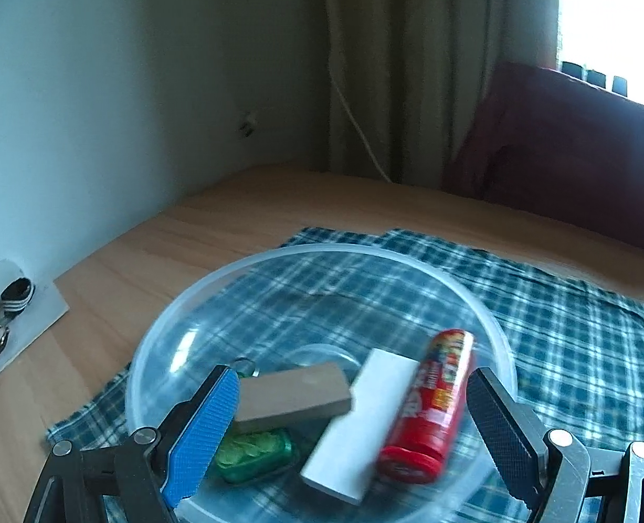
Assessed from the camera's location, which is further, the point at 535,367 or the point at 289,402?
the point at 535,367

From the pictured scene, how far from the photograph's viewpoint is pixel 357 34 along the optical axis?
567mm

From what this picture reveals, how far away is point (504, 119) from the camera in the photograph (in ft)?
1.45

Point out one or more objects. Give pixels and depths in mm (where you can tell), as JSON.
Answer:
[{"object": "green case", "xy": [253, 452], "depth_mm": 134}, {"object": "red can", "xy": [427, 418], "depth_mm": 131}, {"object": "clear plastic bowl", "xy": [182, 323]}, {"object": "tan block", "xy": [293, 399], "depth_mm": 147}, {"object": "white block", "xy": [361, 428], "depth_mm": 147}, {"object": "small roll", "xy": [17, 297]}]

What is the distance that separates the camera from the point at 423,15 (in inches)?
19.11

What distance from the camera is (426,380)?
0.15m

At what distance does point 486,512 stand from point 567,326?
0.569 feet

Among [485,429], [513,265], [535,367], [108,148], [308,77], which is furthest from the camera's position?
[308,77]

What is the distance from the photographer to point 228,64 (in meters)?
0.51

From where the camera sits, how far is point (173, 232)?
41.0 centimetres

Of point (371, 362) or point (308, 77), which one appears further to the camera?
point (308, 77)

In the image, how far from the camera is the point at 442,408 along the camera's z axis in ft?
0.44

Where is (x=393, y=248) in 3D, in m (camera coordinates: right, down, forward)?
(0.072, -0.014, 0.321)

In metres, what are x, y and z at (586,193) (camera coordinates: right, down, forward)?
(0.413, -0.116, 0.378)

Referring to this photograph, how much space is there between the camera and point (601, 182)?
13.90 inches

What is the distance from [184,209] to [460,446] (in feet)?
1.59

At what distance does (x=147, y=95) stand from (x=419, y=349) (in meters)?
0.52

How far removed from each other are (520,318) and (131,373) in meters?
0.28
